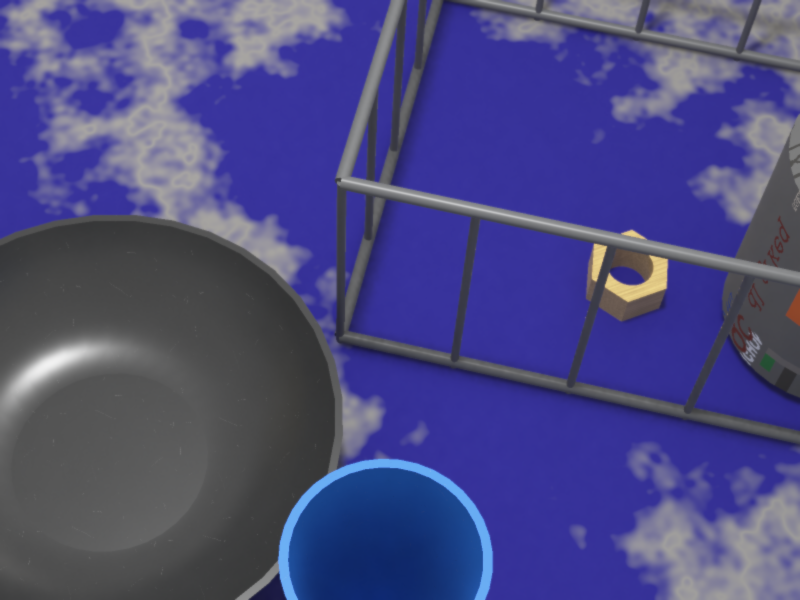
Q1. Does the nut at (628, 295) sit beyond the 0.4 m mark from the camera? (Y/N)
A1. Y

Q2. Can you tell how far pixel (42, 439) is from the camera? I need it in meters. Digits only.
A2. 0.590

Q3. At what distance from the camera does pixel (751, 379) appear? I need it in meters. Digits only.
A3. 0.621

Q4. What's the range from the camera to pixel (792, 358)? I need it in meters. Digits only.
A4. 0.592

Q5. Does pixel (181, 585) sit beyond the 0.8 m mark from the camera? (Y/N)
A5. N

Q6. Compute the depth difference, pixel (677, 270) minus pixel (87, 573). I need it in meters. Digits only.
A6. 0.087

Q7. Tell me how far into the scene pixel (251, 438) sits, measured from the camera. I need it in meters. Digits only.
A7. 0.589

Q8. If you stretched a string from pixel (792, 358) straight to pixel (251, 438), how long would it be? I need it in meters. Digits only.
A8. 0.222

